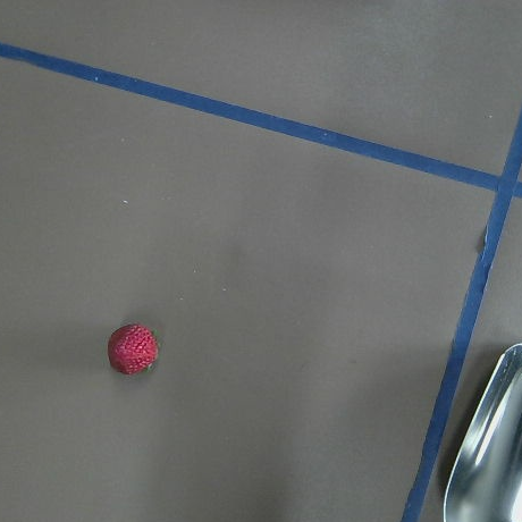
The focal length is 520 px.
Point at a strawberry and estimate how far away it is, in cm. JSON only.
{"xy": [132, 345], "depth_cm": 32.8}
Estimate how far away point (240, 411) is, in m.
0.345
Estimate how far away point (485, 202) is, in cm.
34.1
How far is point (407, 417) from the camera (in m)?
0.337
